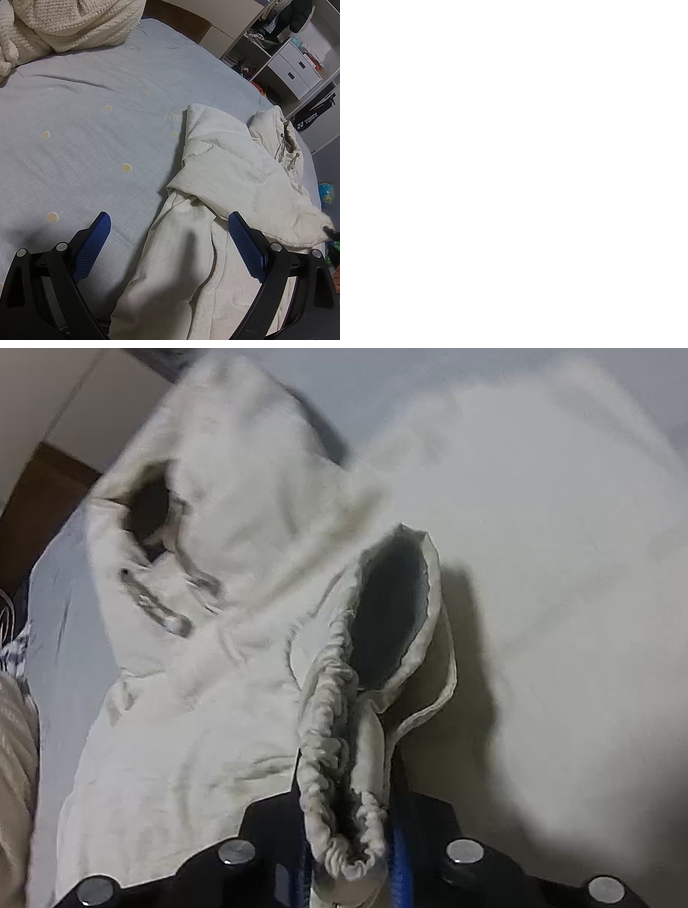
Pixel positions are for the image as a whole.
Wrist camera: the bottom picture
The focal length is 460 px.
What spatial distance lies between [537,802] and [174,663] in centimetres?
26.2

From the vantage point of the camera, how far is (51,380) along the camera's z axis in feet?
3.675

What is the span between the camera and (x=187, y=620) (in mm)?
308

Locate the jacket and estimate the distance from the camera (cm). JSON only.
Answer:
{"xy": [204, 701], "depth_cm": 28.2}

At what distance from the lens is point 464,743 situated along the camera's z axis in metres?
0.139

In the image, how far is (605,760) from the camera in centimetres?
10.8

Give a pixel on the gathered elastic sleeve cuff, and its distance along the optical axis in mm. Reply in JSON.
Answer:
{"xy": [340, 747], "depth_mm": 105}

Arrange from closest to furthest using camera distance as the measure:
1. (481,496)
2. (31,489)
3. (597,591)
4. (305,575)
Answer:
(597,591), (481,496), (305,575), (31,489)

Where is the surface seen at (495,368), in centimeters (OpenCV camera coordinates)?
(10.0, -17.5, 26.4)

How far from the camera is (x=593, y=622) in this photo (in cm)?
12.0

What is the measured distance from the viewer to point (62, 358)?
1.076 meters

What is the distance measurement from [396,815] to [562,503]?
112 mm

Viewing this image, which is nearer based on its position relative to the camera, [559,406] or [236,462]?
[559,406]

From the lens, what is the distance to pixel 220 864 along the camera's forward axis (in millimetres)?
73

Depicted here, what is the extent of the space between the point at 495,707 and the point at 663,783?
0.057 meters

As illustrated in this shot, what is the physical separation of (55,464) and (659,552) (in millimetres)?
1232

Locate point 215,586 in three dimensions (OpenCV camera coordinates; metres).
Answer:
(-0.082, -0.026, 0.288)

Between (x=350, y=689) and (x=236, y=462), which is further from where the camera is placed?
(x=236, y=462)

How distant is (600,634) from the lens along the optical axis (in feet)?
0.385
